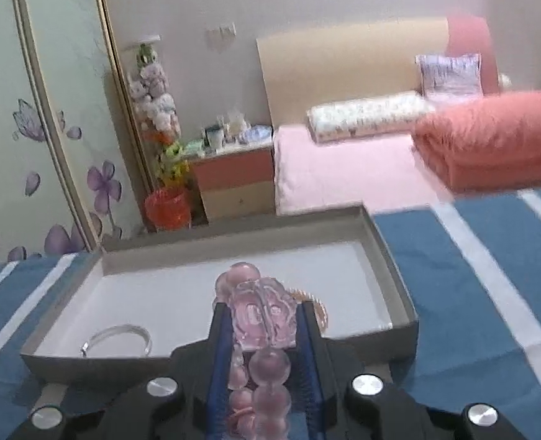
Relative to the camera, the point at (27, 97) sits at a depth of 129.3 centimetres.
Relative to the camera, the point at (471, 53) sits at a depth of 195.2 centimetres.
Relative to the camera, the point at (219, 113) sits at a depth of 225.2 centimetres.
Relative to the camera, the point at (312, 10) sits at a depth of 198.7 centimetres.
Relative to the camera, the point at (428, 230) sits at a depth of 40.0 centimetres.
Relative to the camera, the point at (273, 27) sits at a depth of 203.6 centimetres.
